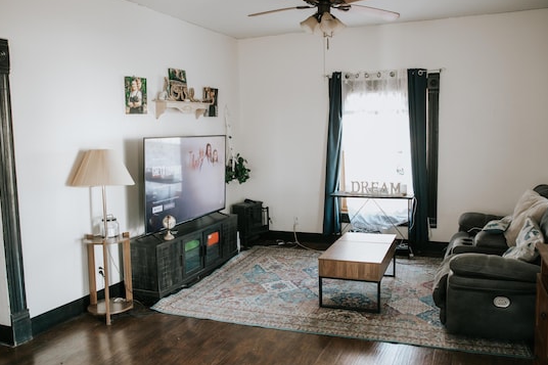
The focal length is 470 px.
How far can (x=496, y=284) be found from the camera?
124 inches

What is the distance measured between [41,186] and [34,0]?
1372 mm

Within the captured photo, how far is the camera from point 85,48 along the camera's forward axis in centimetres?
396

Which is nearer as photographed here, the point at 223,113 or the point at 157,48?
the point at 157,48

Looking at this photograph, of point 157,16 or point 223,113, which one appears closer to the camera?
point 157,16

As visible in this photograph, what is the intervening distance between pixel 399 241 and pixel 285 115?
220cm

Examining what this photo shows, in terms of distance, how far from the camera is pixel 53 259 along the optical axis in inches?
147

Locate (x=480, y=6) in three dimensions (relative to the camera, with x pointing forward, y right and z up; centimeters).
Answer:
(486, 215, 184)

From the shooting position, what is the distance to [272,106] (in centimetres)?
632

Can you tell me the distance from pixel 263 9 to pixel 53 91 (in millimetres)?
2241

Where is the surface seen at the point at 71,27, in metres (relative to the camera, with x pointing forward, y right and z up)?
(3.82, -1.63, 1.25)

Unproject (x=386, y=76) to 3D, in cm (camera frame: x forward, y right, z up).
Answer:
(565, 137, 129)

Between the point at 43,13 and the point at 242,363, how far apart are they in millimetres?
2931

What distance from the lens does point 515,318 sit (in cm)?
316

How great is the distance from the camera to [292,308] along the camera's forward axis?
158 inches

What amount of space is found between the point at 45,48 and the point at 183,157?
161 cm

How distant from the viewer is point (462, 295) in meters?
3.26

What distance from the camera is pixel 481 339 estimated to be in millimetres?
3293

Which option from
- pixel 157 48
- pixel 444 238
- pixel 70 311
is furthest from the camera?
pixel 444 238

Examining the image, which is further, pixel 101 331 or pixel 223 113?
pixel 223 113

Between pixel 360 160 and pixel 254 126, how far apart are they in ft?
5.08

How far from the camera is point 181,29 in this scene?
17.0ft

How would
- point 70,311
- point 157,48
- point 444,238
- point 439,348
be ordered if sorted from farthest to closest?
point 444,238, point 157,48, point 70,311, point 439,348
